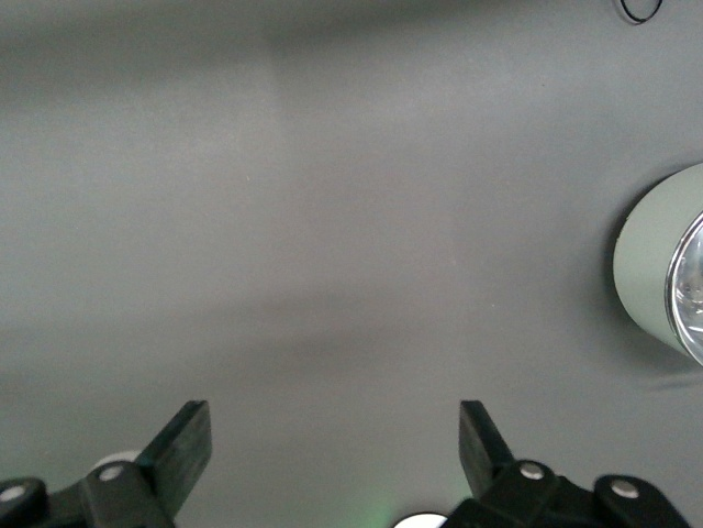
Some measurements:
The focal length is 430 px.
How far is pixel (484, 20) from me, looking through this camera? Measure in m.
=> Roughly 0.520 m from the viewpoint.
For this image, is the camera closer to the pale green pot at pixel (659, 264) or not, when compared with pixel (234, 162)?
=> Yes
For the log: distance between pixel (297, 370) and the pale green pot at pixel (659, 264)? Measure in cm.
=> My estimate is 49.4 cm.
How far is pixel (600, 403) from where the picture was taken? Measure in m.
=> Its depth is about 0.630 m.
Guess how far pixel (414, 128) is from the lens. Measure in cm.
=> About 55.6 cm.
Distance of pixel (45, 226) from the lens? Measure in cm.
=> About 62.4 cm from the camera.
